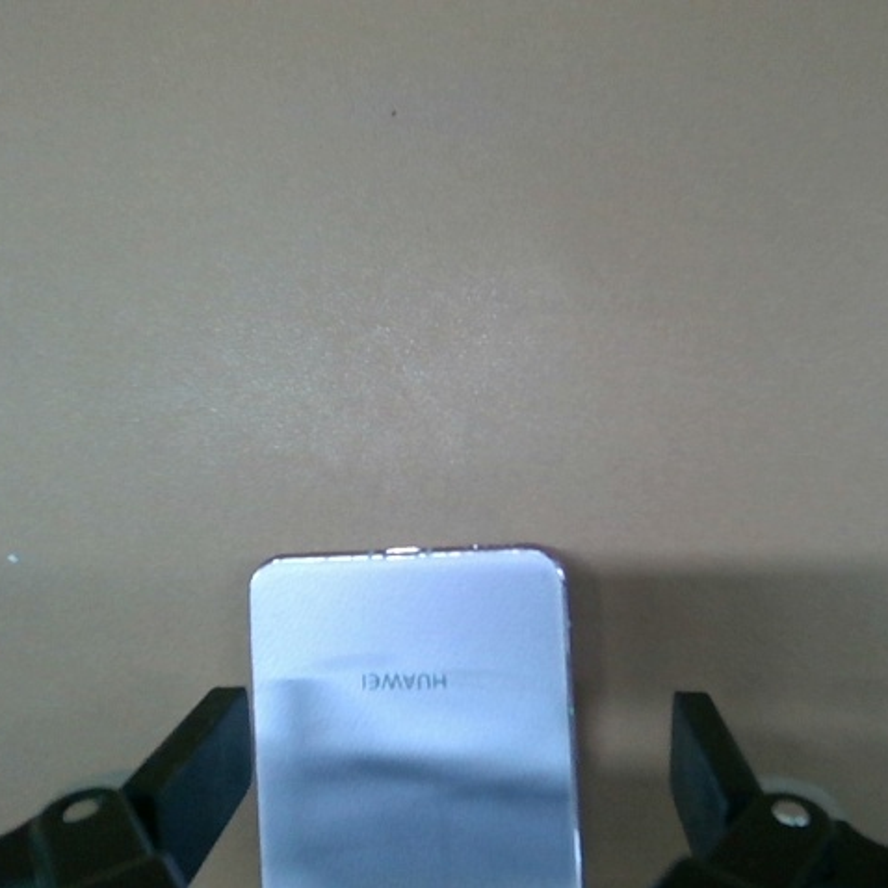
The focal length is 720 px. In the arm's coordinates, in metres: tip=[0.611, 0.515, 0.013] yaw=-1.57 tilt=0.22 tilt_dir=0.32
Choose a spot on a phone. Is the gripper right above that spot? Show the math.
Phone: at (418, 753)
Going straight down, the gripper lands at: (471, 703)
Gap right in the picture ≈ -0.013 m
Gap up in the picture ≈ -0.012 m
Picture right, in the arm's axes = (cos(yaw), sin(yaw)) = (cos(-1.57), sin(-1.57)) = (0.001, -1.000)
Picture up, in the arm's axes = (-sin(yaw), cos(yaw)) = (1.000, 0.001)
Move = gap right × picture right + gap up × picture up = -0.013 × (0.001, -1.000) + (-0.012) × (1.000, 0.001) = (-0.012, 0.013) m
Target = tip + move = (0.611, 0.515) + (-0.012, 0.013) = (0.599, 0.528) m
Distance to move = √((-0.012)² + 0.013²) = 0.018 m
Lined up (within 0.02 m)? 0.018 < 0.02, so yes
